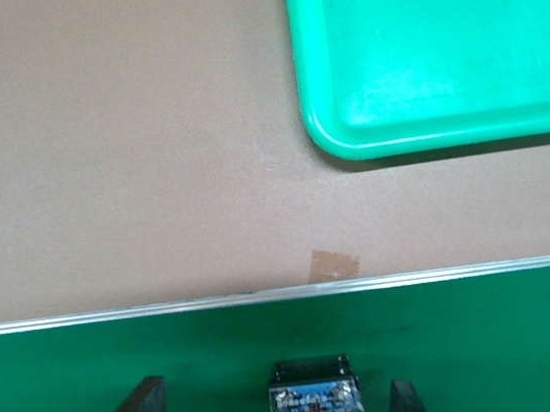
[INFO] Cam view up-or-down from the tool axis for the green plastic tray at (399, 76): Up
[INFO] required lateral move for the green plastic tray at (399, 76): Right
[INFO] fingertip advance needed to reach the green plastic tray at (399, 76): 8.8 centimeters
